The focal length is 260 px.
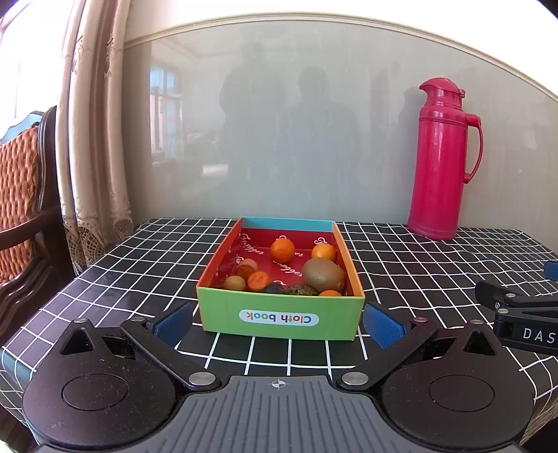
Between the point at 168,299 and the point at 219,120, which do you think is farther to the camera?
the point at 219,120

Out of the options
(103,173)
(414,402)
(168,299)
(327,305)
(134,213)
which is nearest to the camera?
(414,402)

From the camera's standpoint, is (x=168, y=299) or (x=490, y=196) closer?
(x=168, y=299)

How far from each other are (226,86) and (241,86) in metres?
0.038

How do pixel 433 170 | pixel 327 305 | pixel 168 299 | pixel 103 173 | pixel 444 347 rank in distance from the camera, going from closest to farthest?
pixel 444 347 → pixel 327 305 → pixel 168 299 → pixel 433 170 → pixel 103 173

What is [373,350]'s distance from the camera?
0.240 m

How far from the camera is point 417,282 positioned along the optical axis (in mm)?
361

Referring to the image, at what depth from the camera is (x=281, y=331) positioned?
25.1 centimetres

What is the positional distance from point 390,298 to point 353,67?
539mm

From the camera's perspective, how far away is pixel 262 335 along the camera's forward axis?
0.835 feet

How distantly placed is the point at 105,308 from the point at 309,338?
0.260m

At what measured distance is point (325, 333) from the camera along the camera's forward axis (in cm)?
24.8

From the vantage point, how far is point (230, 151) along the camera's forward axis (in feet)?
2.029

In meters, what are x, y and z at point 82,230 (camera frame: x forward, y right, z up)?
(0.535, -0.509, 0.027)

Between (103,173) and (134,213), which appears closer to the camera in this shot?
(103,173)

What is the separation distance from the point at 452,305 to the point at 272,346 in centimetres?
25.6

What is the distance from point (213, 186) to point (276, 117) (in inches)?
9.38

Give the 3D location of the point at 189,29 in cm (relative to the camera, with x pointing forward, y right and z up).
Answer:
(49.2, -23.8, 56.1)

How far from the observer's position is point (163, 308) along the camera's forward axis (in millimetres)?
292

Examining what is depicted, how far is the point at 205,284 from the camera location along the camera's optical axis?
0.263 metres

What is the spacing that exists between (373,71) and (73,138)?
76.3cm

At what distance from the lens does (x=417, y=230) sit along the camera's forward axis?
556 millimetres

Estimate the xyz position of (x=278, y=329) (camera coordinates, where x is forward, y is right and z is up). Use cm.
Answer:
(24.9, -0.1, -8.8)
